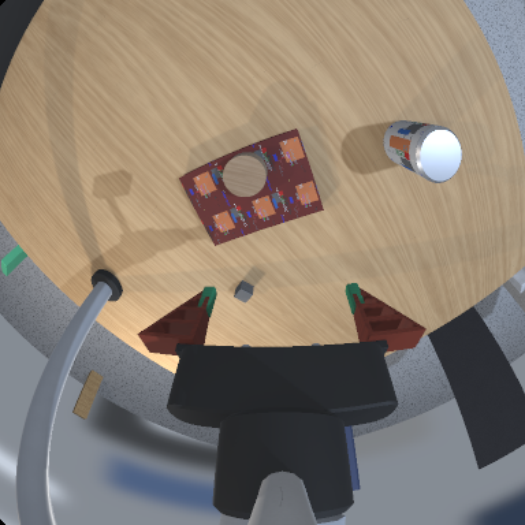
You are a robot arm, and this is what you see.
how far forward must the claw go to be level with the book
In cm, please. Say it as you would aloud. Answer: twenty-two centimetres
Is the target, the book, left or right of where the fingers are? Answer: left
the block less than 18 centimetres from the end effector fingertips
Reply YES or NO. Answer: NO
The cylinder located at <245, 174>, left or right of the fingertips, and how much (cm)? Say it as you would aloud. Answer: left: five centimetres
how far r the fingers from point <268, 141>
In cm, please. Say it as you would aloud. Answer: twenty-three centimetres
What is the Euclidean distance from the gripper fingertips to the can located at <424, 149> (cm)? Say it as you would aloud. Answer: twenty-three centimetres
